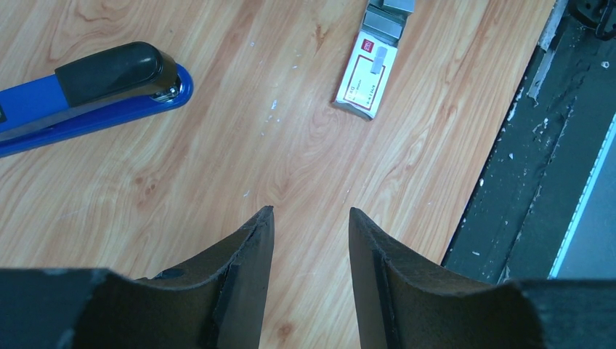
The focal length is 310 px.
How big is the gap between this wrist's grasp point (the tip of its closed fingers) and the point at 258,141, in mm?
136

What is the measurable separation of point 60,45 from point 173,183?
5.21 inches

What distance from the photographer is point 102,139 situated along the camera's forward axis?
0.243 meters

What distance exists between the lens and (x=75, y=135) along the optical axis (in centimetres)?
23.7

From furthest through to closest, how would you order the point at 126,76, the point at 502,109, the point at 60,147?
1. the point at 502,109
2. the point at 60,147
3. the point at 126,76

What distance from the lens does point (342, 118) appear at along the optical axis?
28.4 centimetres

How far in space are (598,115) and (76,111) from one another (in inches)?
19.04

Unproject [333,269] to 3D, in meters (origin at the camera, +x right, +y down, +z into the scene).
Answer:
(0.018, 0.083, 0.285)

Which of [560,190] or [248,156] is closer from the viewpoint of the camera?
[248,156]

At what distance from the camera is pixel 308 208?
279mm

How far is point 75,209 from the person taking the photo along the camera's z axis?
240 mm

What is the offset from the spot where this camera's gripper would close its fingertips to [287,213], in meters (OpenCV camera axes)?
(-0.022, 0.014, 0.126)

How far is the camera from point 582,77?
0.333 m

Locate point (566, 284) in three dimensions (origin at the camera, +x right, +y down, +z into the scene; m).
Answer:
(0.028, 0.012, 0.034)

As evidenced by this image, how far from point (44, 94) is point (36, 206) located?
0.094 m

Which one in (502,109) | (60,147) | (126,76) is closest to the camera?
(126,76)

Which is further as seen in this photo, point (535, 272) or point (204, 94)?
point (535, 272)

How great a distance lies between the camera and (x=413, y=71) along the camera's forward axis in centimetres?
29.7

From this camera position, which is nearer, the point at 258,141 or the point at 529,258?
the point at 258,141

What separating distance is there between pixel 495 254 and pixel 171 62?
33.7 centimetres

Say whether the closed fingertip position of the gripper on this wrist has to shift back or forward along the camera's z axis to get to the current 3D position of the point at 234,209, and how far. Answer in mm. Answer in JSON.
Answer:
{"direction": "forward", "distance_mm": 116}

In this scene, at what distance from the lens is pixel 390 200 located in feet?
0.968

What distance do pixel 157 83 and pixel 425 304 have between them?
21.0cm

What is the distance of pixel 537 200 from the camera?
324mm

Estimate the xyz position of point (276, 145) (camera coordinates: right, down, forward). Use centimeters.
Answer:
(-3.2, -2.7, 27.2)

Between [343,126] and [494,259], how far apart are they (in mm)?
206

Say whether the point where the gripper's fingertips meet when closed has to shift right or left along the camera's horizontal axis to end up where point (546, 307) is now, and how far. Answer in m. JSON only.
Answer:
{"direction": "right", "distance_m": 0.025}
